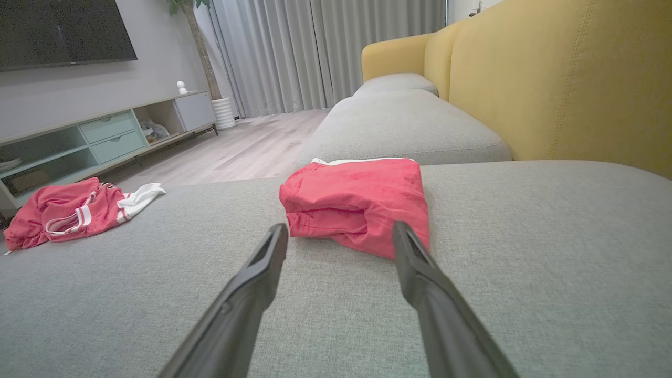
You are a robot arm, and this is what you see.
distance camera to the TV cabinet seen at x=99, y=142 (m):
1.8
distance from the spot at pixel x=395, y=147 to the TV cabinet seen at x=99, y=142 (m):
2.2
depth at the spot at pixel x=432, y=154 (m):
0.6
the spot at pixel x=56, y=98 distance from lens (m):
1.8
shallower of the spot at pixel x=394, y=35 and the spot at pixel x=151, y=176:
spot at pixel x=151, y=176
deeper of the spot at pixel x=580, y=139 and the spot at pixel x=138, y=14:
spot at pixel x=138, y=14
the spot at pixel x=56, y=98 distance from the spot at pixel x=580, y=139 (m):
3.0
